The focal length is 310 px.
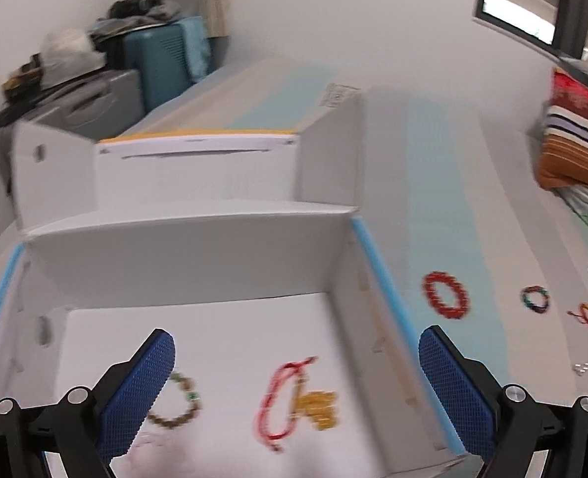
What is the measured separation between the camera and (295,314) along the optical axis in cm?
33.0

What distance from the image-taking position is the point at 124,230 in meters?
0.238

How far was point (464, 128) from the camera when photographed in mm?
887

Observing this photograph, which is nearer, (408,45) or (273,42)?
(408,45)

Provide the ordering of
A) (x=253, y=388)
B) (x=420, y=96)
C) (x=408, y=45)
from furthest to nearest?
(x=420, y=96)
(x=408, y=45)
(x=253, y=388)

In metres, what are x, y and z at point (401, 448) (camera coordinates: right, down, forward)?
(0.089, 0.171, 0.196)

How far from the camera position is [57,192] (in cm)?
28.4

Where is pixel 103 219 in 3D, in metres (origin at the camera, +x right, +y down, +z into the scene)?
(-0.171, -0.019, 0.235)

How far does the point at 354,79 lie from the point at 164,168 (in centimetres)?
88.9

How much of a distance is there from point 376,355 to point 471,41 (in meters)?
1.206

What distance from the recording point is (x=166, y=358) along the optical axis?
0.098 m

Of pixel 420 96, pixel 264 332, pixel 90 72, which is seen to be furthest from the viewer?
pixel 420 96

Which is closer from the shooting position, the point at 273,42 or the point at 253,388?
the point at 253,388

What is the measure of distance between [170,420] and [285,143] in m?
0.422

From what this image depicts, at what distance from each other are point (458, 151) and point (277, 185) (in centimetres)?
59.2

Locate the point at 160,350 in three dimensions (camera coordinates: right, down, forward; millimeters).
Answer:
(-47, 39, 94)

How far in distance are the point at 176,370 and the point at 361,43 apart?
47.13 inches

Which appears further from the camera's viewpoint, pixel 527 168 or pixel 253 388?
pixel 527 168

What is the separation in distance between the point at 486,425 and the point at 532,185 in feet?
3.207

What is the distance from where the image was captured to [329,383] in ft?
0.896

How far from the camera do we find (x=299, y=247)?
0.298 metres

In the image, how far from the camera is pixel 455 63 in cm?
91.3

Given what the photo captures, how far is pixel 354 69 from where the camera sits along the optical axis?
1053 millimetres
